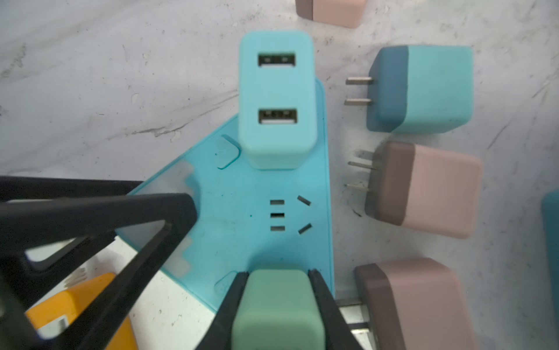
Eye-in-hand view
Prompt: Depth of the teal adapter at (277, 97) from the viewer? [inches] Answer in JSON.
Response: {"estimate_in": 2.5}

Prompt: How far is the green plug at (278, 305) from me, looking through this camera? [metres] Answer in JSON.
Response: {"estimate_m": 0.062}

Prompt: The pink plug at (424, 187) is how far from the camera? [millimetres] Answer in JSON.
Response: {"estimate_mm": 99}

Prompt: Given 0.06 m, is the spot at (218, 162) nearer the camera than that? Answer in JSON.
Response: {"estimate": false}

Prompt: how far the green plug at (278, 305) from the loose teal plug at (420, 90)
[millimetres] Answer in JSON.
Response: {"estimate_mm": 116}

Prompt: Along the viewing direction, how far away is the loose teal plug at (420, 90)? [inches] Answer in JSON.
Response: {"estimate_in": 4.1}

